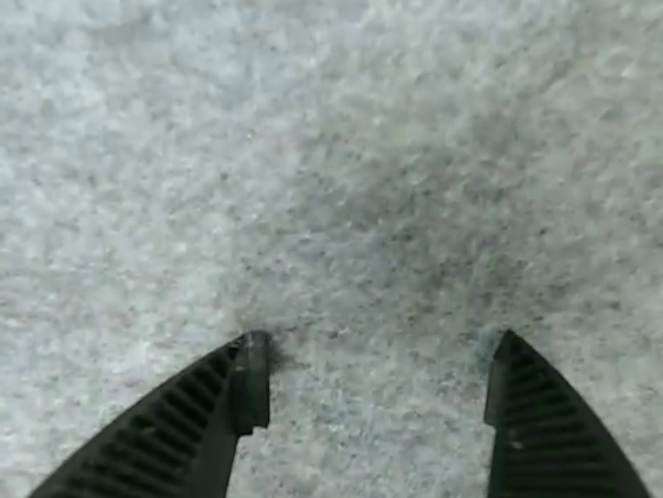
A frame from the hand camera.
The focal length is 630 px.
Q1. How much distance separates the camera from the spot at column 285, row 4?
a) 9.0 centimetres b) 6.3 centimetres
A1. a

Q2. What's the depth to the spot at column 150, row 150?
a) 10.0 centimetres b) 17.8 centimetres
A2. a

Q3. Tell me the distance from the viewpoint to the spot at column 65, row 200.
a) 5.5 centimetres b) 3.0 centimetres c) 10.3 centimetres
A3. c

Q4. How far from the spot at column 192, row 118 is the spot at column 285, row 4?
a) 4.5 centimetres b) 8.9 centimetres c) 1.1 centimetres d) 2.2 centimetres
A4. d

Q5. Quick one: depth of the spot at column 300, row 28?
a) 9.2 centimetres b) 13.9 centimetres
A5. a

